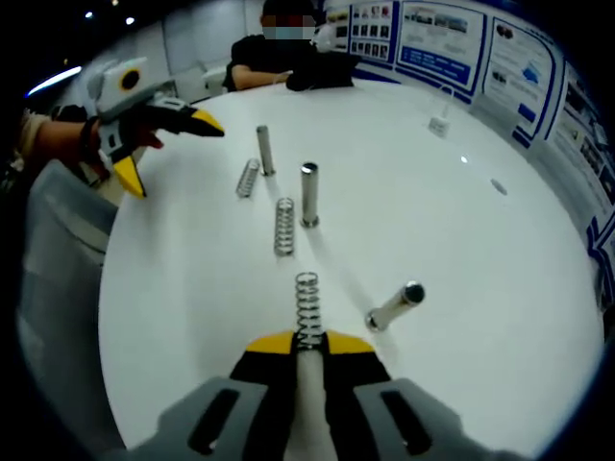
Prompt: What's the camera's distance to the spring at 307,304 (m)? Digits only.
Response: 0.133

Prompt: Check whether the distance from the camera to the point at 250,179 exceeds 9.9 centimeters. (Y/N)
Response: Y.

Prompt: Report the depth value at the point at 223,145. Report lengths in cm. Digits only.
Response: 26.8

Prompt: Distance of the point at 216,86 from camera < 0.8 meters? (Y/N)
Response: N.

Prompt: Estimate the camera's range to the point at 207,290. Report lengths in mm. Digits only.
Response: 137

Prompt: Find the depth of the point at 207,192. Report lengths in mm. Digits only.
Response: 202

